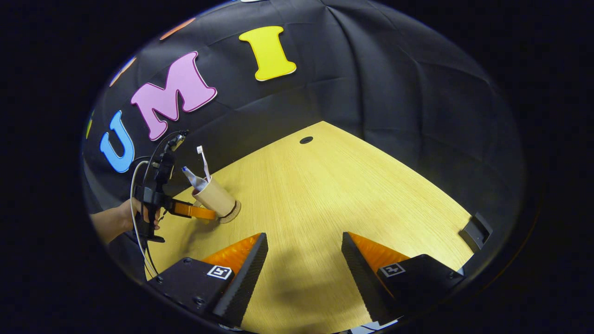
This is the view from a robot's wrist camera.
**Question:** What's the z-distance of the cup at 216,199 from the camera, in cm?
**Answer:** 31.9 centimetres

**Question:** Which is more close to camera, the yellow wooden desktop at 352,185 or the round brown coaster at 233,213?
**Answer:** The yellow wooden desktop

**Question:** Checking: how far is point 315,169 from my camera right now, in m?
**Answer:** 0.385 metres

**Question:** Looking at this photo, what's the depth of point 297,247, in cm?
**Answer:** 22.1 centimetres

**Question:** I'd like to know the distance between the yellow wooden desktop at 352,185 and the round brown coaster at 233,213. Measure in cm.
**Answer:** 29.5 centimetres

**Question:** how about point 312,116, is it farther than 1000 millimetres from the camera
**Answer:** No

